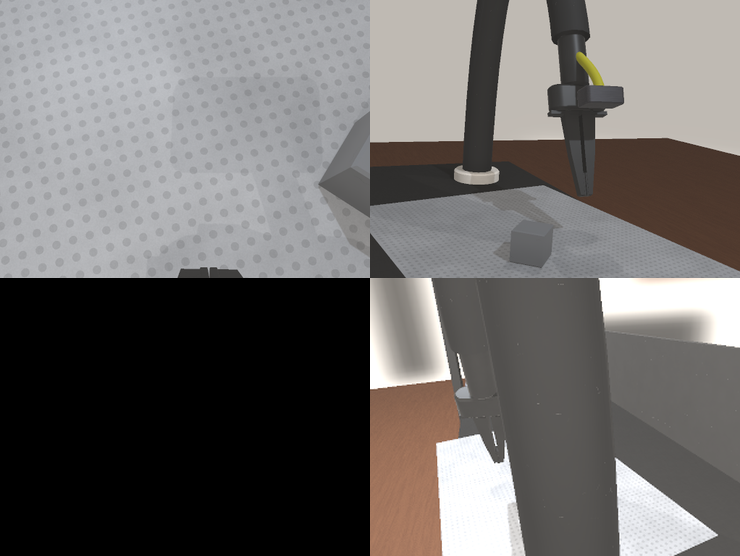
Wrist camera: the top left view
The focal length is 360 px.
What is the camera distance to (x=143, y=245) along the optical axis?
17.9 centimetres

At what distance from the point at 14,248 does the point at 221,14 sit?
6.74 inches

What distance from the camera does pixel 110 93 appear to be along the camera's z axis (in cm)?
20.4

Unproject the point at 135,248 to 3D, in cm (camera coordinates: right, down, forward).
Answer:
(-2.4, 5.4, 17.8)

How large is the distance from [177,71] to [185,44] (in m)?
0.018

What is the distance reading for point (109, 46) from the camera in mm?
213

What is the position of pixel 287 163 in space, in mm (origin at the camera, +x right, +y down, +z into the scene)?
(54, 13, 192)

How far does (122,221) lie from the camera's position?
18.2 cm

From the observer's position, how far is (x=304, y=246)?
179mm

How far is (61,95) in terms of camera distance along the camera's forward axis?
0.203 meters

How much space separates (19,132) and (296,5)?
0.581ft

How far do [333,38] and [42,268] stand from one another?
202mm

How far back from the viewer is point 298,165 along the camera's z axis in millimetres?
191

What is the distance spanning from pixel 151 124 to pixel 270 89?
69 millimetres

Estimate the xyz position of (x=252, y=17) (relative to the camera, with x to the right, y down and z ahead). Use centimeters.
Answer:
(4.1, -7.3, 21.9)

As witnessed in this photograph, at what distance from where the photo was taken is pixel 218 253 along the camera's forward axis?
0.178 meters

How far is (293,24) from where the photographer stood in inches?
8.55
